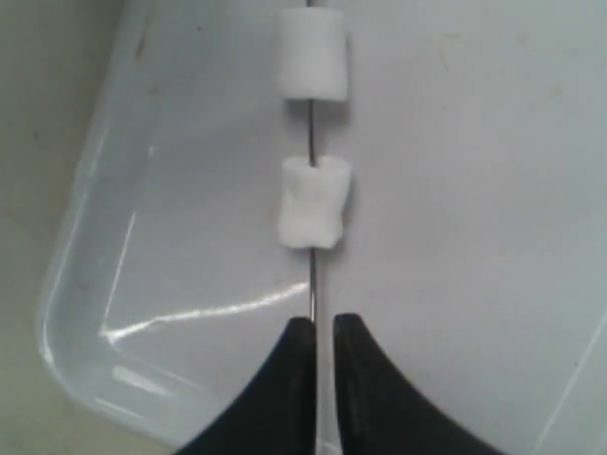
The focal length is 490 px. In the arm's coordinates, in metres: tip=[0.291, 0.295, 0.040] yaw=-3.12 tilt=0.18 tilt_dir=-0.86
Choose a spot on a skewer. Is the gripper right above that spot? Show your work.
Skewer: at (313, 286)
Spot straight below the gripper: (339, 287)
Gap right in the image: about -0.009 m
Gap up in the image: about 0.000 m
Image right, in the arm's axes = (cos(yaw), sin(yaw)) = (cos(-3.12), sin(-3.12)) = (-1.000, -0.022)
Image up, in the arm's axes = (-sin(yaw), cos(yaw)) = (0.022, -1.000)
Move = gap right * image right + gap up * image up = -0.009 * (-1.000, -0.022) + 0.000 * (0.022, -1.000) = (0.009, 0.000) m
Goal = tip + move = (0.291, 0.295) + (0.009, 0.000) = (0.300, 0.295) m
Distance to move = sqrt(0.009^2 + 0.000^2) = 0.009 m
Lined up (within 0.02 m)? 0.009 < 0.02, so yes
